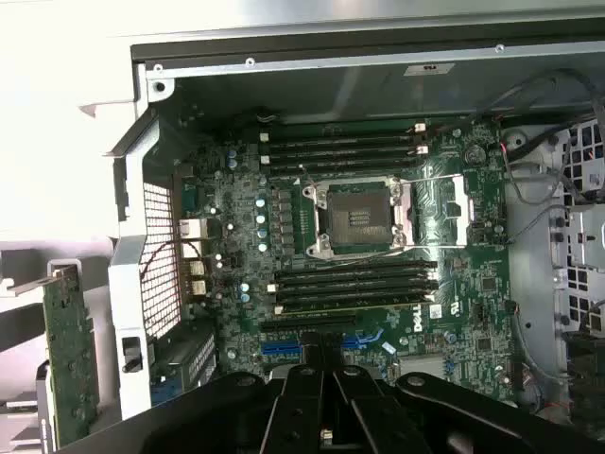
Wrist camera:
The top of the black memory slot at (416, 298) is 2.7 cm above the work surface.
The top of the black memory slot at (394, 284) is 2.3 cm above the work surface.
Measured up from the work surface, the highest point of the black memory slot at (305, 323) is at 2.1 cm.
